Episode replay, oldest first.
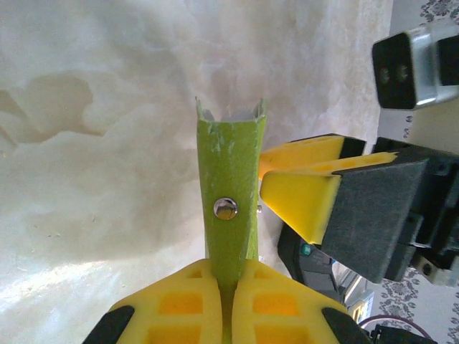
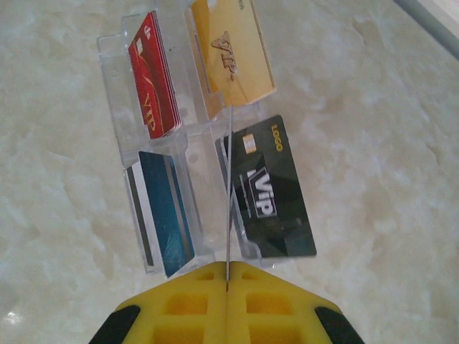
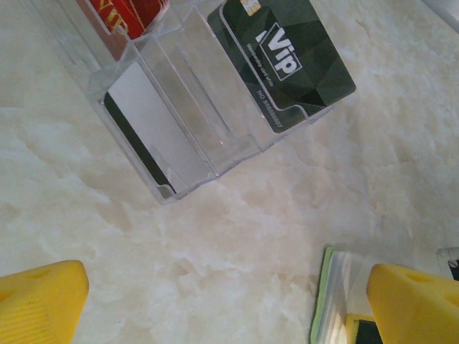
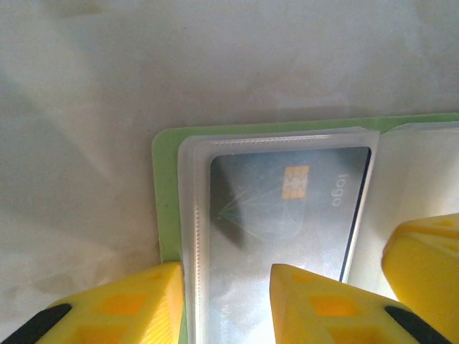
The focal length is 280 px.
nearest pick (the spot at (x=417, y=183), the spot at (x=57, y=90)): the spot at (x=57, y=90)
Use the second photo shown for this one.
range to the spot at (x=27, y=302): 22.8 centimetres
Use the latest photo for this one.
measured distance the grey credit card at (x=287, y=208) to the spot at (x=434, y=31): 7.9 centimetres
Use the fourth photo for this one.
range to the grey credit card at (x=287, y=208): 10.1 centimetres
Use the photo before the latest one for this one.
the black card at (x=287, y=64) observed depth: 16.8 centimetres
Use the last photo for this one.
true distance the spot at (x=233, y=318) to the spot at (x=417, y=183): 9.5 centimetres
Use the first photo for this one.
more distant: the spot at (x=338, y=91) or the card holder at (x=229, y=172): the spot at (x=338, y=91)
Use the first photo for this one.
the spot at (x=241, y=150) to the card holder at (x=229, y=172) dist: 0.6 centimetres
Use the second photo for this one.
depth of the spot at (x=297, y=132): 28.6 centimetres
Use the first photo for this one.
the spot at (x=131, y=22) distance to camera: 13.5 centimetres
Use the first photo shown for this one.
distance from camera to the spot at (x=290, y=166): 19.3 centimetres
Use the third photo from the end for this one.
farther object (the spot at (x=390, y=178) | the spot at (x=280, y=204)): the spot at (x=390, y=178)
